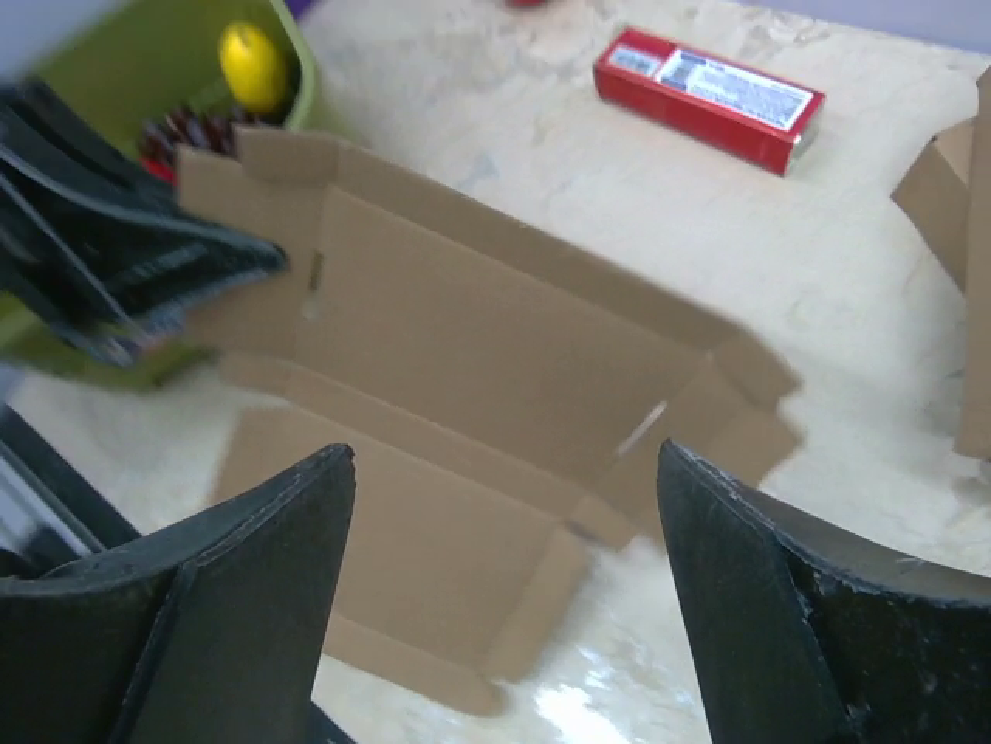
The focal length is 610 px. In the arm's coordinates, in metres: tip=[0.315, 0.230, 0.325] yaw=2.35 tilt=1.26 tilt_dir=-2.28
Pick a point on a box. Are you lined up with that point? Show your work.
Box: pixel (504, 378)
Spot straight below the gripper: (621, 560)
Error right in the picture: about -0.044 m
Error up in the picture: about 0.085 m
Picture right, in the arm's axes = (cos(yaw), sin(yaw)) = (cos(2.35), sin(2.35)) = (-0.703, 0.711)
Picture up, in the arm's axes = (-sin(yaw), cos(yaw)) = (-0.711, -0.703)
Move = error right * picture right + error up * picture up = -0.044 * (-0.703, 0.711) + 0.085 * (-0.711, -0.703) = (-0.030, -0.091) m
Goal = tip + move = (0.315, 0.230) + (-0.030, -0.091) = (0.285, 0.139) m
Length of the move = sqrt((-0.030)^2 + (-0.091)^2) = 0.096 m
Lined up (within 0.02 m)? 0.096 >= 0.02, so no
